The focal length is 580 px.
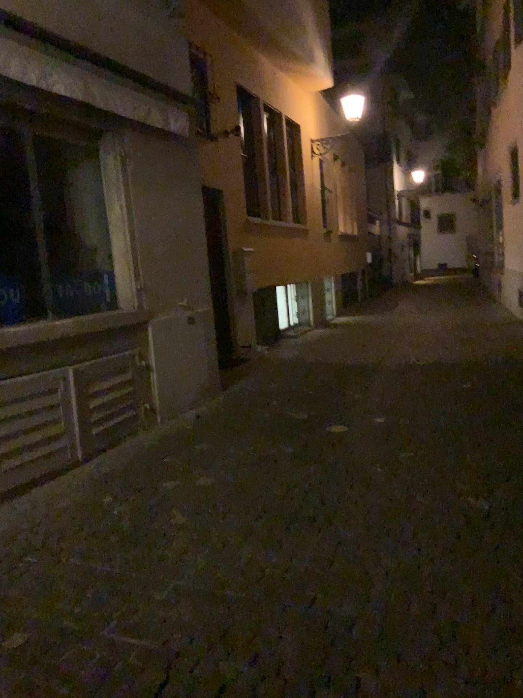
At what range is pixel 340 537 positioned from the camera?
3.14 metres

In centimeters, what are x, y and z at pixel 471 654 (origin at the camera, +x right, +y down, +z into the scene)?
(80, 119, 220)

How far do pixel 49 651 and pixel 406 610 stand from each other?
4.86 ft

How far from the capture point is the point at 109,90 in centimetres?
458

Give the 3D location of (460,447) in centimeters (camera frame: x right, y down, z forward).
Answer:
(148, 78, 429)

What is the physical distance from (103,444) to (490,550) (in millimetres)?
3066

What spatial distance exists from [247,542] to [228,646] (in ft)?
2.71

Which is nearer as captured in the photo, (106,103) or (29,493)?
(29,493)

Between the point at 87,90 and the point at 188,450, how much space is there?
286 centimetres

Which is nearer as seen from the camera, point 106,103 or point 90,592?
point 90,592

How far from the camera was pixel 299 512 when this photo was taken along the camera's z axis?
346cm

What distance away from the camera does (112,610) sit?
2561 mm

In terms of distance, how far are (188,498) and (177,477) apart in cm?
40

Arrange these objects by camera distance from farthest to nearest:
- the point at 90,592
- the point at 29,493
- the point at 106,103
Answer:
the point at 106,103
the point at 29,493
the point at 90,592

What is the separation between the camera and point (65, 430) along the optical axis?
4332mm

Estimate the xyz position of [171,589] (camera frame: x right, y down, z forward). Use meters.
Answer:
(-0.42, 1.16, 2.72)

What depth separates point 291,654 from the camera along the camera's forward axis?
2.24m

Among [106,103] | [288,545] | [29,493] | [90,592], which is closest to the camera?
[90,592]

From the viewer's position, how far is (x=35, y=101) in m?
4.14

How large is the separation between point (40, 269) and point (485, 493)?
3508 millimetres

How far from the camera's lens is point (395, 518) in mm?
3336

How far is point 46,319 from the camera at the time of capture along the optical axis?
14.5 feet

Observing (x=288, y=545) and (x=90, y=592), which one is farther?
(x=288, y=545)
